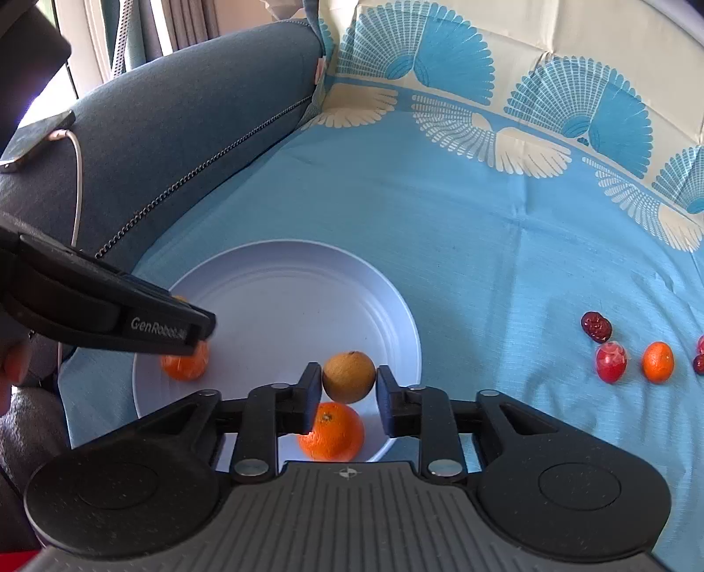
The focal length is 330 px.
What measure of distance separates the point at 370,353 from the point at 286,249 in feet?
0.36

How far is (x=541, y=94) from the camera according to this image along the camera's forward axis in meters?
0.38

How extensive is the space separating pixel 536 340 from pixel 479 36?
1.513ft

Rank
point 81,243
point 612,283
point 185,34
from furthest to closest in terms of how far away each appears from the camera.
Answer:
point 185,34 > point 612,283 > point 81,243

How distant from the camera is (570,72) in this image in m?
0.34

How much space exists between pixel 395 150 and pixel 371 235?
0.582ft

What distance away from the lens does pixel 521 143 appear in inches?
16.51

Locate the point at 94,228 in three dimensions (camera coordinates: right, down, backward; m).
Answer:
(-0.228, -0.059, -0.225)

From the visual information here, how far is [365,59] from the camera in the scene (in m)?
0.45

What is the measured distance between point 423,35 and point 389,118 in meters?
0.16

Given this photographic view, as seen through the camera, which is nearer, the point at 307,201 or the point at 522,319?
the point at 522,319

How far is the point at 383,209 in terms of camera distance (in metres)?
0.33

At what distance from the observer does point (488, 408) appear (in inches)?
3.21

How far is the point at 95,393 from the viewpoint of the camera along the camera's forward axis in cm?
19.0

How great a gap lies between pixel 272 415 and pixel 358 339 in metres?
0.15

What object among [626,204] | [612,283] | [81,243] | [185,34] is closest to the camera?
[81,243]

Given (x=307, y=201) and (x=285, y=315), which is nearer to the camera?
(x=285, y=315)

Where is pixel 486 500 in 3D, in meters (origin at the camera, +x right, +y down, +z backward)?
(0.024, 0.036, -0.046)

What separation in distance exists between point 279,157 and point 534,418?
393 millimetres

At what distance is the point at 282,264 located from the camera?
0.27m

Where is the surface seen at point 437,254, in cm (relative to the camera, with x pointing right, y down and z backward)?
(8.1, -3.7, -29.6)

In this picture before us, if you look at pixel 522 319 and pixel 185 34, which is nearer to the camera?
pixel 522 319

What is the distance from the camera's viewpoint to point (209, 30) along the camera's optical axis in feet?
2.17
